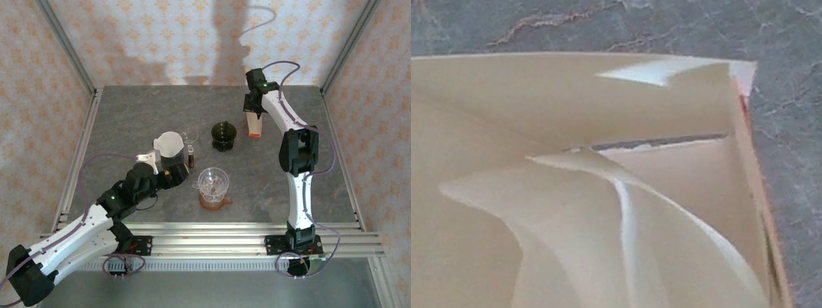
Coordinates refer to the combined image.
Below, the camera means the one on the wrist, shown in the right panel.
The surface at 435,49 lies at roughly 20.6 centimeters from the camera.
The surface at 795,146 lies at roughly 19.8 centimeters from the camera.
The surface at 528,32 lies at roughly 20.5 centimeters from the camera.
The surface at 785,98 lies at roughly 20.1 centimeters from the camera.
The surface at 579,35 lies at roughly 20.5 centimeters from the camera.
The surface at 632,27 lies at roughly 20.5 centimeters from the camera.
